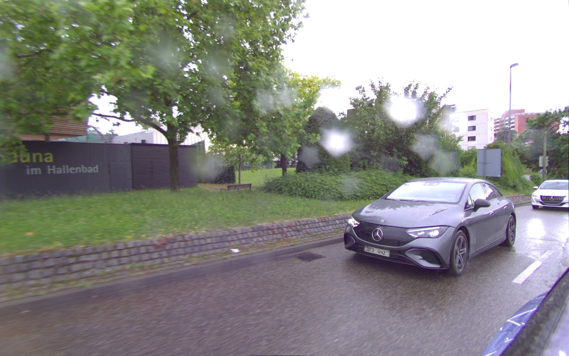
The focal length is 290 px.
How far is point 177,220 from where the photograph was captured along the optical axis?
18.8ft

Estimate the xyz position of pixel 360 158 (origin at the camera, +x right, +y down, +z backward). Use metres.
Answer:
(3.75, -0.73, -13.73)

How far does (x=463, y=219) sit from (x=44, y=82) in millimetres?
8747

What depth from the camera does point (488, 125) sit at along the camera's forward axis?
78.0 metres

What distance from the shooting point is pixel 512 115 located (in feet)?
77.6

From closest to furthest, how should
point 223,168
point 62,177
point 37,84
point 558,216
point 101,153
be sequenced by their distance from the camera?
point 37,84 < point 558,216 < point 62,177 < point 101,153 < point 223,168

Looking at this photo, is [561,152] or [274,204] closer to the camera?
[274,204]

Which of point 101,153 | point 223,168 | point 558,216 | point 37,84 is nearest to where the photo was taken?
point 37,84

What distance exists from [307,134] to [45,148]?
1556 centimetres

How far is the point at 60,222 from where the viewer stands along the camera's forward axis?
5.15m

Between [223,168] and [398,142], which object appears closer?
[398,142]

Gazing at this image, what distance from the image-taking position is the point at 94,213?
577 cm

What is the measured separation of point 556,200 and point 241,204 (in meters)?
15.3

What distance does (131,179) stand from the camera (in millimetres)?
20301

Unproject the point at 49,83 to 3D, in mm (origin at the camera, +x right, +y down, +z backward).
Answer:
(-4820, -1819, -6124)

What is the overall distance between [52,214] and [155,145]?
672 inches

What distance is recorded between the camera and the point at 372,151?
1317 centimetres

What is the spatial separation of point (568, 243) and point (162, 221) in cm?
880

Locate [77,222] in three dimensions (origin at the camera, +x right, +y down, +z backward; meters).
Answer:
(-3.25, 0.75, -4.71)

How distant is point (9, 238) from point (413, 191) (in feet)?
24.9

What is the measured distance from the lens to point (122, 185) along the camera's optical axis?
65.1 ft

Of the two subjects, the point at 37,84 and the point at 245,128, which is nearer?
the point at 37,84

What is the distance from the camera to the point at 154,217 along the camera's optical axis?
230 inches
